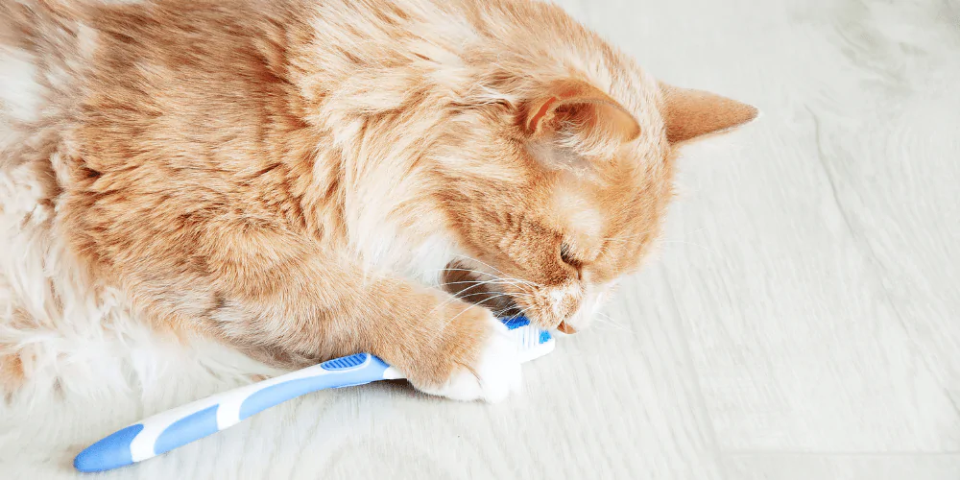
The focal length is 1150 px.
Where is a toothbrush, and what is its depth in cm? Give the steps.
Position in the image: (257, 401)
Opposite edges: (77, 455), (549, 332)
Span in pixels = √((549 - 77)² + (455 - 332)²) = 488 px
Actual span ≈ 18.3 cm
Distance from the camera = focal length × actual span / span in pixels = 1150 × 18.3 / 488 = 43.1 cm
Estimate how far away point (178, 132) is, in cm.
44.6
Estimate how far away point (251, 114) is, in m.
0.446
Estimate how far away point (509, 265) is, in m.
0.471
